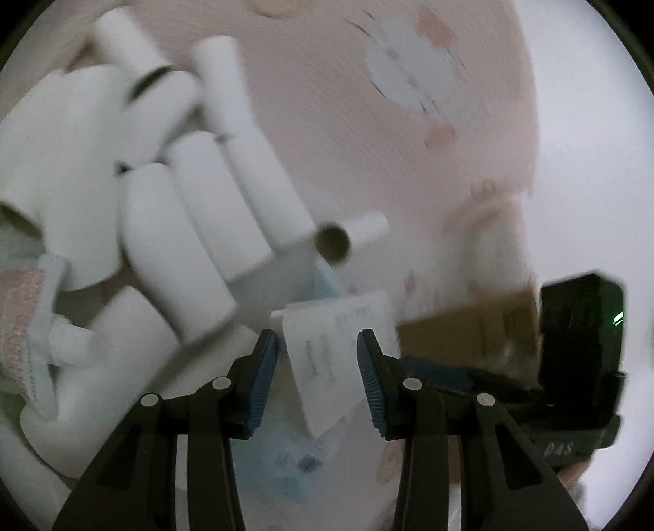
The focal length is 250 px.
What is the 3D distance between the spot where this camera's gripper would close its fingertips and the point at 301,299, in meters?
0.08

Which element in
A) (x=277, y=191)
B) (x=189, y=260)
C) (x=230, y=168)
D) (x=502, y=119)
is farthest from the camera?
(x=502, y=119)

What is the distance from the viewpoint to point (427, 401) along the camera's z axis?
6.7 cm

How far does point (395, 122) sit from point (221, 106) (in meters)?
0.26

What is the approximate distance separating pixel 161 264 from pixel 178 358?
1.89 inches

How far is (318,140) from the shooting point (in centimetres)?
27.4

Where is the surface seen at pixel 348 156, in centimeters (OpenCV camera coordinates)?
(3.5, -15.9, 31.8)

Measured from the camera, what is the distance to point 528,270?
16.07 inches

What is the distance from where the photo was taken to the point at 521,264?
0.42 m

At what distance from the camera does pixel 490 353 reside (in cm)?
21.7

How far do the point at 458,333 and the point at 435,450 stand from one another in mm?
241

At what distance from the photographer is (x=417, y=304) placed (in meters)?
0.40

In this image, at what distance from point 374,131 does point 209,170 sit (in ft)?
0.86

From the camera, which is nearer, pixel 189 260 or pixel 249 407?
pixel 249 407

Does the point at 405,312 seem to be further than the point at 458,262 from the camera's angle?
No

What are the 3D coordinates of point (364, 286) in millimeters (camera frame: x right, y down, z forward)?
(49, 18, 291)

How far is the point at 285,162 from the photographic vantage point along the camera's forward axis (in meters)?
0.24

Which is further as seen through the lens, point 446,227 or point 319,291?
point 446,227

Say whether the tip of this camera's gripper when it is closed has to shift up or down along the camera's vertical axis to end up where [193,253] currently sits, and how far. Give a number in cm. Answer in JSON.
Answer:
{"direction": "up", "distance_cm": 4.4}

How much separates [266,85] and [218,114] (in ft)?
0.28

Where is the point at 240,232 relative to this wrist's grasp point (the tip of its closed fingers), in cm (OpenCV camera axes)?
(-4.9, -5.8, 1.3)

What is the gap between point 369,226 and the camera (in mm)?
257

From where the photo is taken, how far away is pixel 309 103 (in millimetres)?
233

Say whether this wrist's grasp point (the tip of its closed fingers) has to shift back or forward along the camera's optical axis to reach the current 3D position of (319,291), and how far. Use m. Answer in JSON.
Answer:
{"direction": "forward", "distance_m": 0.093}

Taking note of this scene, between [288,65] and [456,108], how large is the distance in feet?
0.90

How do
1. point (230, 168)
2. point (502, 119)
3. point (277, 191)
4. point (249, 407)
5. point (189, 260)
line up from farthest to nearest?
point (502, 119)
point (277, 191)
point (230, 168)
point (189, 260)
point (249, 407)

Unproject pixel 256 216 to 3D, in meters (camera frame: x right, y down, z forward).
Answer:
(-0.048, -0.040, 0.173)
